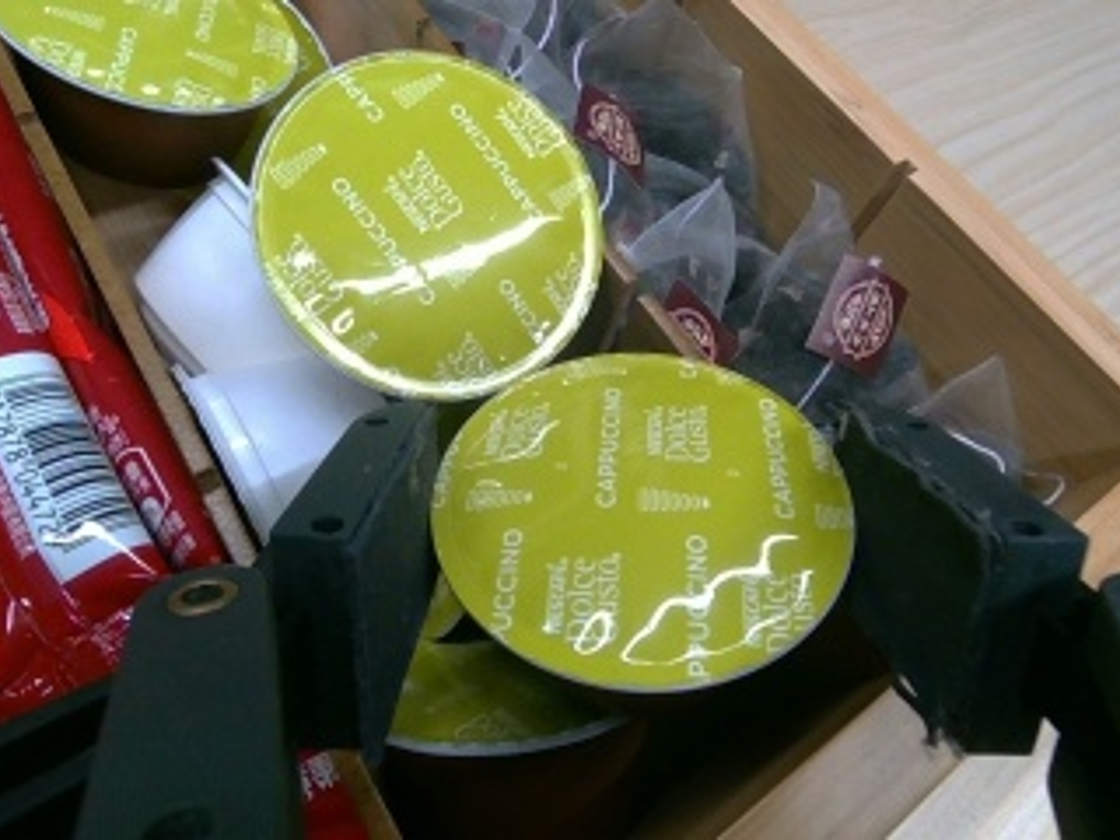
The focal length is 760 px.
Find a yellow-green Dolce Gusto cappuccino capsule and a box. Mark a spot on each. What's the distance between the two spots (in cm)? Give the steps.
Yellow-green Dolce Gusto cappuccino capsule: pixel (645, 512), depth ~ 8.1 cm
Box: pixel (813, 740), depth ~ 9.9 cm
Difference across the image ~ 4.0 cm
Depth difference = 9.9 - 8.1 = 1.8 cm
Total distance = sqrt(difference across the image**2 + depth difference**2) = sqrt(4.0**2 + 1.8**2) = 4.4 cm
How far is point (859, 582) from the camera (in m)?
0.089
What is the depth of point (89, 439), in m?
0.101
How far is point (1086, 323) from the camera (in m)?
0.139
